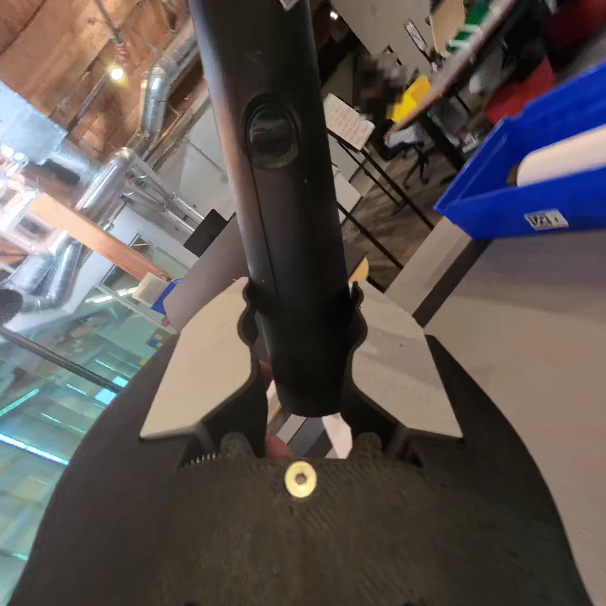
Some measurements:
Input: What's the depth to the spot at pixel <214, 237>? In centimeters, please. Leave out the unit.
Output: 169.7
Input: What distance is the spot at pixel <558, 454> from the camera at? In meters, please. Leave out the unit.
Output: 0.221
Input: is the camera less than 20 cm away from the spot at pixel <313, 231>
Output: yes
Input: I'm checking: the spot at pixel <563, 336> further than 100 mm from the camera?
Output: yes
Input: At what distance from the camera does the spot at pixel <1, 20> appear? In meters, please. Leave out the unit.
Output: 1.887
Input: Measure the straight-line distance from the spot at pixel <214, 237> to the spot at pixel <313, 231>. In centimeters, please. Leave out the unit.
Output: 175.0
